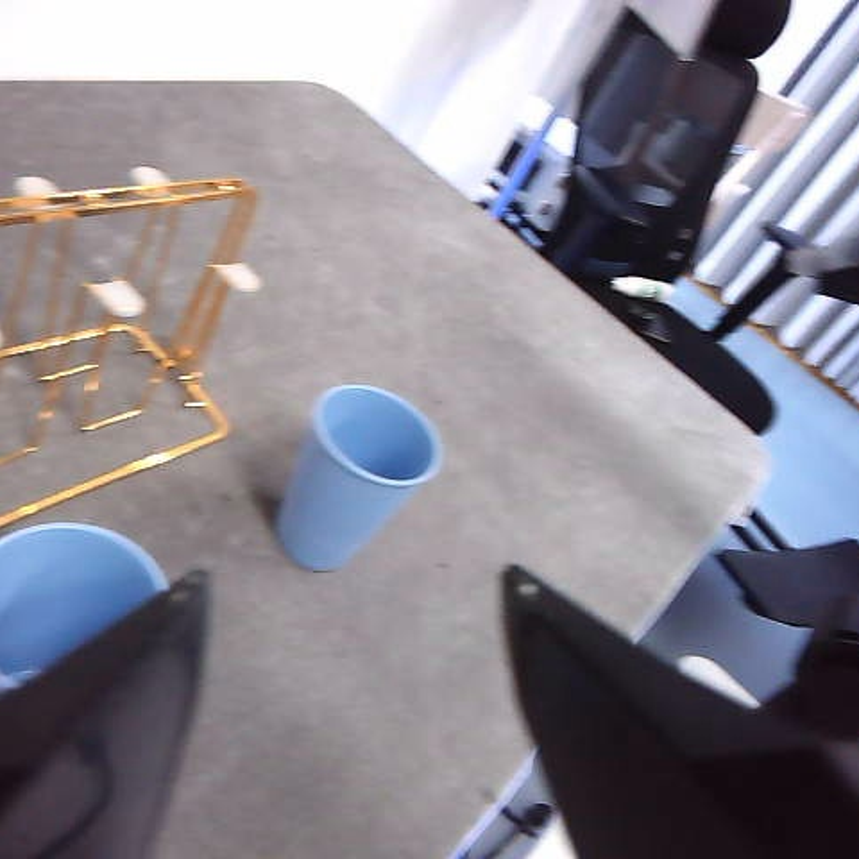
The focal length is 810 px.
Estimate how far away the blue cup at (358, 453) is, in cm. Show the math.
Actual span ≈ 12.3 cm
Opposite edges: (278, 534), (408, 404)
Span in pixels = √((408 − 278)² + (534 − 404)²) = 184 px
Depth = focal length × actual span ÷ span in pixels = 810 × 12.3 ÷ 184 = 54.1 cm
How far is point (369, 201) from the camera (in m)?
0.943
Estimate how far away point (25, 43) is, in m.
0.796
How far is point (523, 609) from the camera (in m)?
0.116
